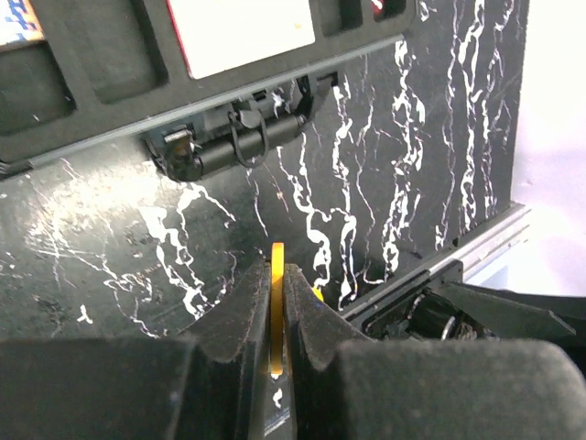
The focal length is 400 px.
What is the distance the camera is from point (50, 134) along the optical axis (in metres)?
0.196

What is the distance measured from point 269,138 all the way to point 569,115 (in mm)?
484

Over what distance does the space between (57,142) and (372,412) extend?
0.716 feet

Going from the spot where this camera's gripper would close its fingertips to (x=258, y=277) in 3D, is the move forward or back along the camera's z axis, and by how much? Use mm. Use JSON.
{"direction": "back", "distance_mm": 26}

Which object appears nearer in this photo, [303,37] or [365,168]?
[303,37]

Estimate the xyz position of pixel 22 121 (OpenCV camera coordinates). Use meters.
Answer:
(-0.144, -0.052, 0.205)

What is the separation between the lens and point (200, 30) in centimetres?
22.0

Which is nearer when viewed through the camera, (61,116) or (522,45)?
(61,116)

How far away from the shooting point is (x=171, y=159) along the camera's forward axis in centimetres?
25.3

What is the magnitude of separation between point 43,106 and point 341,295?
0.339 meters

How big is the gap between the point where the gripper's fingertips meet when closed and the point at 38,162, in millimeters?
139

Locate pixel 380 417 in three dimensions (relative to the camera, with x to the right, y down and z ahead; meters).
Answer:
(0.007, 0.015, 0.030)

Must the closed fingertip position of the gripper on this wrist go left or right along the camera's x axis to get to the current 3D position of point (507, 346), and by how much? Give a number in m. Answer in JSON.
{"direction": "right", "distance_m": 0.025}

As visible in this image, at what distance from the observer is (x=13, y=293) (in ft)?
0.822

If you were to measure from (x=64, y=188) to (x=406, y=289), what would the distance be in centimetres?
40.5

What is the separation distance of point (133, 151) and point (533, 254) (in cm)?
67.8

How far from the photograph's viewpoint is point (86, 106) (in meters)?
0.202

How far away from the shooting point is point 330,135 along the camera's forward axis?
0.374 meters

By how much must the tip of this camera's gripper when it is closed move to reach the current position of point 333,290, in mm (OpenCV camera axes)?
(51, 58, 290)

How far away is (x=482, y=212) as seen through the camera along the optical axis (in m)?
0.585

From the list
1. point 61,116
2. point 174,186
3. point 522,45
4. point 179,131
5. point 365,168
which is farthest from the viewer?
point 522,45

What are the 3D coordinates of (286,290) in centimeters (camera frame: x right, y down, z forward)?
(-0.2, 2.0, 11.3)

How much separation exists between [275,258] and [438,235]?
17.24 inches

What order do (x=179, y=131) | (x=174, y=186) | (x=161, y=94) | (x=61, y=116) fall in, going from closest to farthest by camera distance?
(x=61, y=116) < (x=161, y=94) < (x=179, y=131) < (x=174, y=186)

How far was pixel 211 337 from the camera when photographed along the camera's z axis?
78mm

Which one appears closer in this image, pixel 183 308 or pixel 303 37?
pixel 303 37

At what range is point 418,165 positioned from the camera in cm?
46.6
